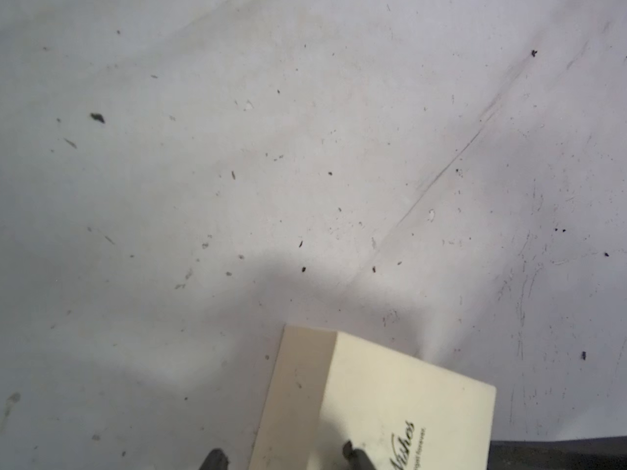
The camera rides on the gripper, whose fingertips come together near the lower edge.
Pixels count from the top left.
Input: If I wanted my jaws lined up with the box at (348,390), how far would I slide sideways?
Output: 17 mm right
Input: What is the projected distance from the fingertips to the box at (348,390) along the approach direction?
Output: 12 mm
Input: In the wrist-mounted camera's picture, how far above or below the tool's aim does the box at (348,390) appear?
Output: 16 mm up
